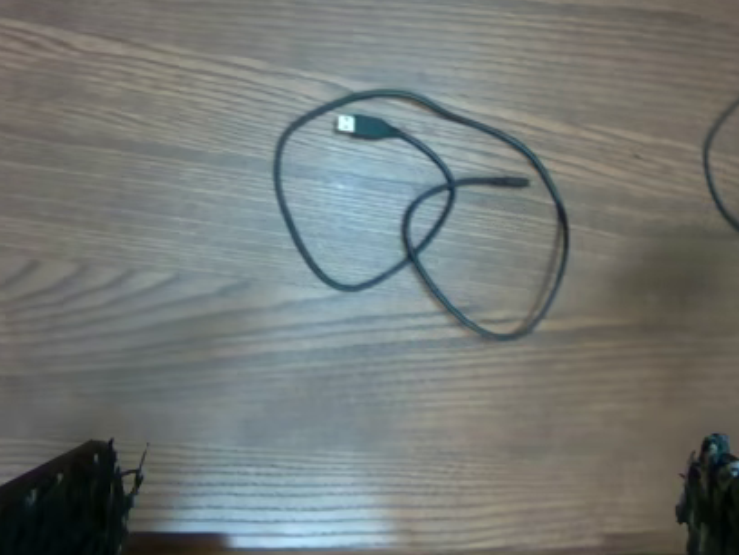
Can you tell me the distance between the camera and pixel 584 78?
0.489m

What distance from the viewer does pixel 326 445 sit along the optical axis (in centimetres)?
45.1

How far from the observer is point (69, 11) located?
42.2cm

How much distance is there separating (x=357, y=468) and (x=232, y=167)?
24.5 cm

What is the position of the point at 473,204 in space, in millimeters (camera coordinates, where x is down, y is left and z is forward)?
(-59, -85, 471)

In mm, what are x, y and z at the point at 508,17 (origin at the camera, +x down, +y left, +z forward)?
(-216, -115, 477)

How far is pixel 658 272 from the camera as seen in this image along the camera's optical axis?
500 mm

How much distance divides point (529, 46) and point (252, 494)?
0.417 meters

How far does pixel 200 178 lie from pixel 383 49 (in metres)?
0.172

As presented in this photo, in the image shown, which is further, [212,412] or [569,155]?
[569,155]

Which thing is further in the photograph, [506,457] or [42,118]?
[506,457]

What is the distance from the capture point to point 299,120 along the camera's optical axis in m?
0.446

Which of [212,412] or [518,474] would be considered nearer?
[212,412]

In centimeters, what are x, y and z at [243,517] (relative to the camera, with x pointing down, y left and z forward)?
(17.6, 9.1, 44.1)

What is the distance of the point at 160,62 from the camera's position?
43.2 centimetres

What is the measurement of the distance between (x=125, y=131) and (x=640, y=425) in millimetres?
474

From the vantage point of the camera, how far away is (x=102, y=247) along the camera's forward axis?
1.395 ft

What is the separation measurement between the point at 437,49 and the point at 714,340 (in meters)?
0.354

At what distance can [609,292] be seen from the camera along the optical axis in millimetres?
492

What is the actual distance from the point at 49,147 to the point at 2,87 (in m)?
0.049

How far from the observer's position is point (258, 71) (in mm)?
443
